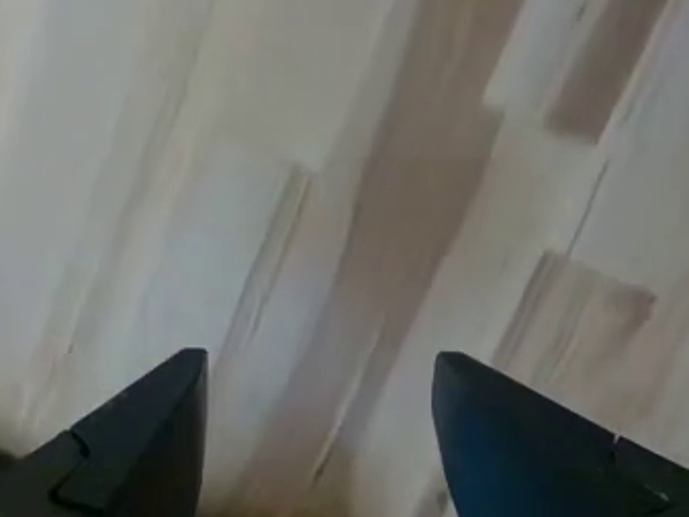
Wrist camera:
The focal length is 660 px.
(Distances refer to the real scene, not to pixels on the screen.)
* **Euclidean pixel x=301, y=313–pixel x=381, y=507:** 9 centimeters.
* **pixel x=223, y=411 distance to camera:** 28 centimeters.
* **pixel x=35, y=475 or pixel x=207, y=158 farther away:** Pixel x=207, y=158.
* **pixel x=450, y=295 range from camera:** 26 centimeters.
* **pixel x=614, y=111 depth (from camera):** 25 centimeters.
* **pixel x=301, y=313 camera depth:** 27 centimeters.
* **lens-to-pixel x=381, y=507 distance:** 28 centimeters.
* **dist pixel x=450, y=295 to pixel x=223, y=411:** 11 centimeters.
